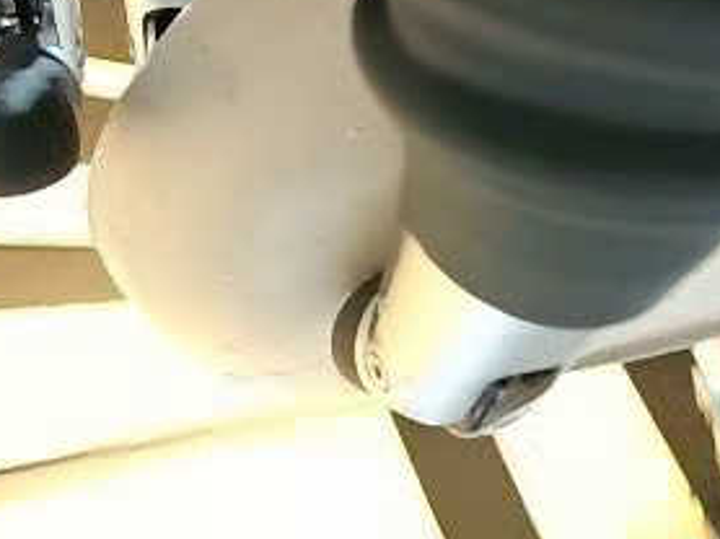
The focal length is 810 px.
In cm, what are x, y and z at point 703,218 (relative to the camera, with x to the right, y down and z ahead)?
(2.7, -0.4, 6.9)

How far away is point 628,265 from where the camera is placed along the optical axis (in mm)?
76

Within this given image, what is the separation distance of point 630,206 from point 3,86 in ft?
0.286

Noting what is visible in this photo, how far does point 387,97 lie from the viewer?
7.0 cm

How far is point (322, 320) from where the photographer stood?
0.119 m

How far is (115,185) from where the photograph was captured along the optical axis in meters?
0.121

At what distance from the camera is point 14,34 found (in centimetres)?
11.5

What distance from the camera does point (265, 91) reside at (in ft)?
0.327

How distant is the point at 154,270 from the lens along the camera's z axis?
0.412 feet

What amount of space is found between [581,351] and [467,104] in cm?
5.7

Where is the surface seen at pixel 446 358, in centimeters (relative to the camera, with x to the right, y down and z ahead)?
(1.0, 1.1, 10.1)

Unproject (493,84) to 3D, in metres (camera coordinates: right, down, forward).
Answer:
(0.010, -0.014, 0.064)

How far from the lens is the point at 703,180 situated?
66 mm

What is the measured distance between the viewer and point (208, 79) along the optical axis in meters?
0.105
